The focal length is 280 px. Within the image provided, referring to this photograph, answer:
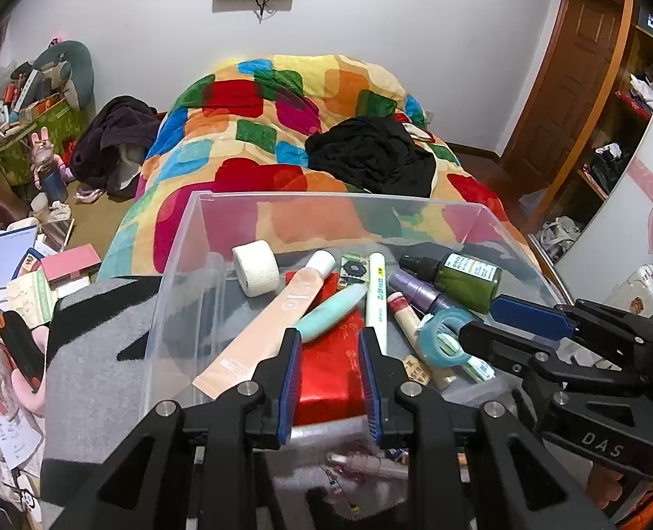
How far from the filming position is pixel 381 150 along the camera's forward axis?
0.61m

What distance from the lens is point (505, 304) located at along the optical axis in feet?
0.48

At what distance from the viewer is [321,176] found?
0.47 m

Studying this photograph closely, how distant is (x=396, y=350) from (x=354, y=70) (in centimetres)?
78.9

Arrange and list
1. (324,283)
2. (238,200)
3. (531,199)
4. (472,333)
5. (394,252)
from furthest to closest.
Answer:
1. (531,199)
2. (394,252)
3. (324,283)
4. (238,200)
5. (472,333)

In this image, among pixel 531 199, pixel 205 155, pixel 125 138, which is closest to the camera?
pixel 205 155

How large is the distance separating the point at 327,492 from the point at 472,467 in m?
0.10

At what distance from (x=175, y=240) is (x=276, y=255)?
9.9 cm

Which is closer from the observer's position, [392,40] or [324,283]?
[324,283]

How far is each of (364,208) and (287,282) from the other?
0.276 ft

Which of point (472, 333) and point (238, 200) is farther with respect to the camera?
point (238, 200)

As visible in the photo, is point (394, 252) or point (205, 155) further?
point (205, 155)

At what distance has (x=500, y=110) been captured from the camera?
66.48 inches

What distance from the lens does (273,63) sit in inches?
24.76

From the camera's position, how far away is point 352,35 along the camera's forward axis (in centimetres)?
115.9

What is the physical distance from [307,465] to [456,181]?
66.7 cm

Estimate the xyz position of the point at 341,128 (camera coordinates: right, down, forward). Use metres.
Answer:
(0.038, -0.354, 0.653)

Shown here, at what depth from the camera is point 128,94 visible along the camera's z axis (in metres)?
1.04

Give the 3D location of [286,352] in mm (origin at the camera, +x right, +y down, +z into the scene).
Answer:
(-15, 33, 99)

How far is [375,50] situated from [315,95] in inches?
41.17

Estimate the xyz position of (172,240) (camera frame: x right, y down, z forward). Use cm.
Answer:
(-20.1, -3.2, 31.9)

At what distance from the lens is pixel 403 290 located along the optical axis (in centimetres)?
21.7

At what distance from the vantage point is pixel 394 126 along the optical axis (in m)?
0.69
